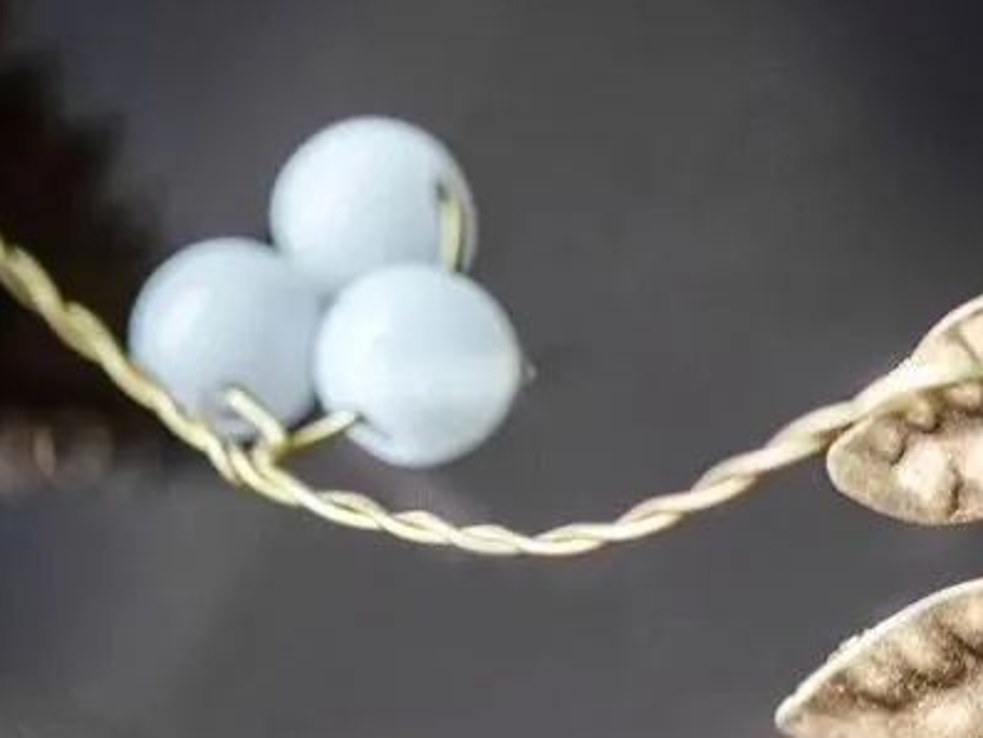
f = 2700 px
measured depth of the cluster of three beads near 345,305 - 8.9 centimeters
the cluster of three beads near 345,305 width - 1.2 centimeters
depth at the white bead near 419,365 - 8.7 centimeters
